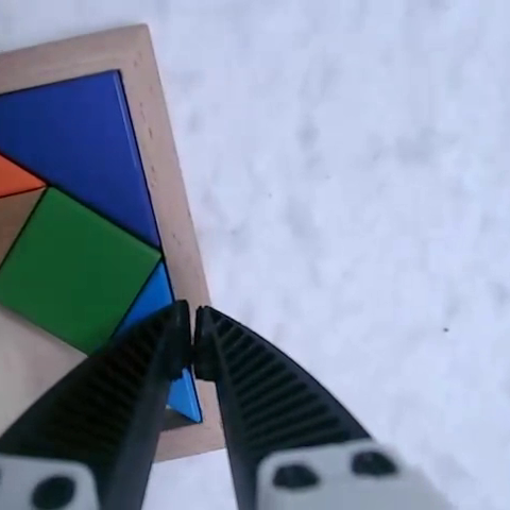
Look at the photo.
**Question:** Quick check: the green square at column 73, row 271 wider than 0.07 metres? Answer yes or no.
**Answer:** No

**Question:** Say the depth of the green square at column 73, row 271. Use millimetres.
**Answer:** 137

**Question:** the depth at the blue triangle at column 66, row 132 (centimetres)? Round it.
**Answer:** 13

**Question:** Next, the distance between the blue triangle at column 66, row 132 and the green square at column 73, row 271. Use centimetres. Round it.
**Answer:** 4

